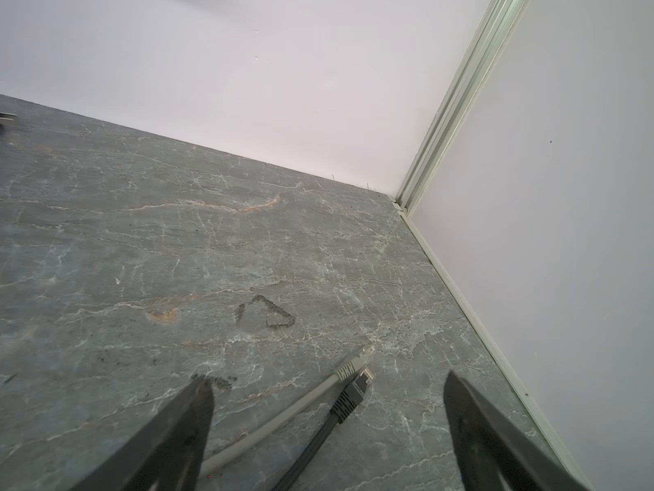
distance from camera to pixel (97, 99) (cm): 39.3
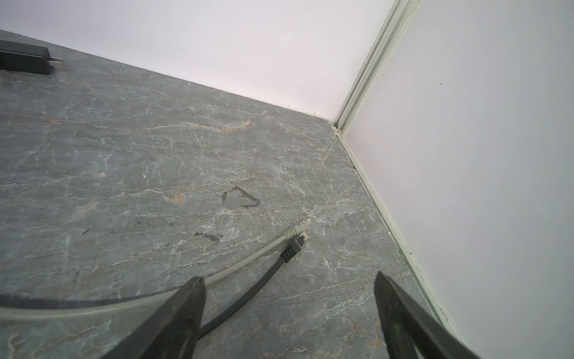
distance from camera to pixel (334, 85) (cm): 53.9
